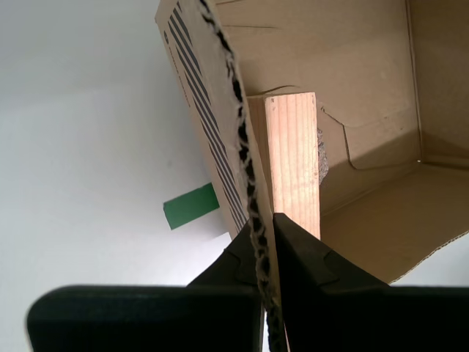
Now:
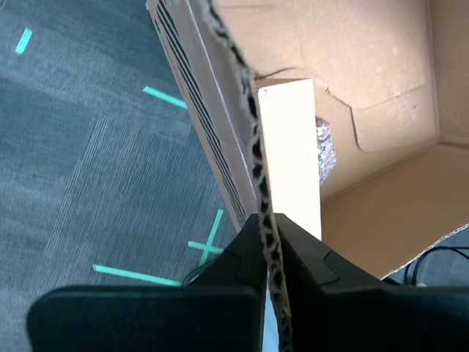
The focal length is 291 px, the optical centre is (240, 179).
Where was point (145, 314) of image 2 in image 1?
on the gripper
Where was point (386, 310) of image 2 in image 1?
on the gripper
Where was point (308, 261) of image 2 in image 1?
on the gripper
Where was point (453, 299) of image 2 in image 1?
on the gripper
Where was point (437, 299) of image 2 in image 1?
on the gripper
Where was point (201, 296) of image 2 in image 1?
on the gripper
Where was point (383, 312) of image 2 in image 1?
on the gripper
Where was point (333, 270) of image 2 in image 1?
on the gripper
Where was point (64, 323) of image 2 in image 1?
on the gripper
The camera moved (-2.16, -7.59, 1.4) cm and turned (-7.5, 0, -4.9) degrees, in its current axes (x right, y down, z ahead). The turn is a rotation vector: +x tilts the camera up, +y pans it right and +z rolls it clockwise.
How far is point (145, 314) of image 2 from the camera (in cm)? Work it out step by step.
In image 1: it moves with the camera, so can't triangulate
Depth by eye ≈ 3.5 cm
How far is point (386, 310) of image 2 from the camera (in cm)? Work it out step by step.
In image 1: it moves with the camera, so can't triangulate
Depth by eye ≈ 3.7 cm
